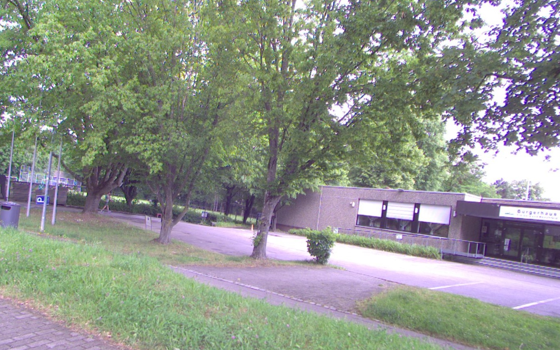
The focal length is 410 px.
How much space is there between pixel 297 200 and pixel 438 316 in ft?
97.4

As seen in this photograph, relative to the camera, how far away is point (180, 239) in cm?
1964

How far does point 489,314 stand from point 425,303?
60.8 inches

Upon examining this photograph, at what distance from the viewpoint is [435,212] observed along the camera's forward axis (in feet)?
98.0

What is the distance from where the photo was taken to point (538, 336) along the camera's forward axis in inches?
373

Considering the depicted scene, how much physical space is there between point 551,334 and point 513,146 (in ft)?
14.7

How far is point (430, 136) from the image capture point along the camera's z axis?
11.6 meters

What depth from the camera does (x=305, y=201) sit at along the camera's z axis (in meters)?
38.5

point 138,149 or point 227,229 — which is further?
point 227,229

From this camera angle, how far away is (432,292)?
1344 centimetres

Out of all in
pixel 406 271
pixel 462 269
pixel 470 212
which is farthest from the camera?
pixel 470 212

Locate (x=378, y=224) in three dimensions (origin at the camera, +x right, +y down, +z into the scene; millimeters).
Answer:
(8456, 4186, 36592)

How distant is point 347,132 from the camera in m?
11.6

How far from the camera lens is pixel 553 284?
20.4 metres

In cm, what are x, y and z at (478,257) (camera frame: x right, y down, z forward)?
(1254, 515, 2718)

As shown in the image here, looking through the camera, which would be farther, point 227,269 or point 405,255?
point 405,255

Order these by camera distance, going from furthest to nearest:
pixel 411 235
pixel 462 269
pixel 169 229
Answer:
pixel 411 235
pixel 462 269
pixel 169 229

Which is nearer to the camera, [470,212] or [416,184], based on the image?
[470,212]

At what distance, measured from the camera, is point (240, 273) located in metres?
12.2

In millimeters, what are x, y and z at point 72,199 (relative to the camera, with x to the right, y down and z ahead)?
(-18697, 2068, 34944)

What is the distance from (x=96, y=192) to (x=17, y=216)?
43.8 ft

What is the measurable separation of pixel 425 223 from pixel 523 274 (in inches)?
498

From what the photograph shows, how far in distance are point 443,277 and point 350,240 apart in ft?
44.0
